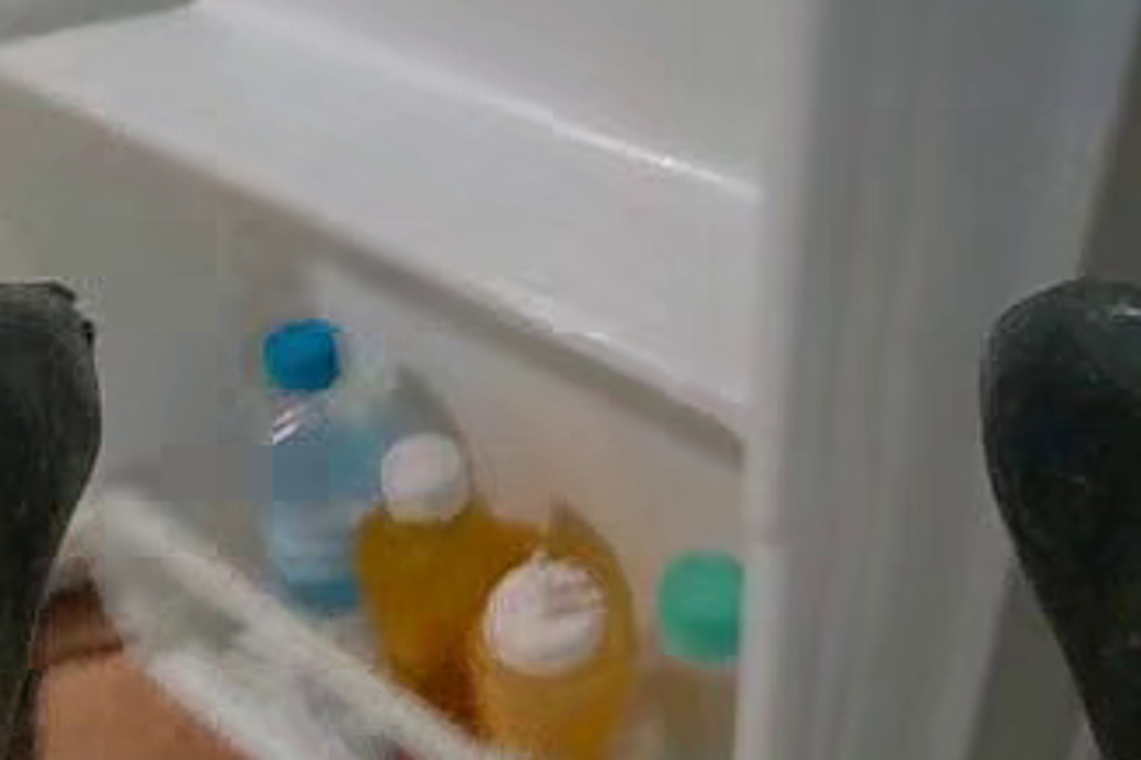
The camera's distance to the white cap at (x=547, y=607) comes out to nineteen inches.
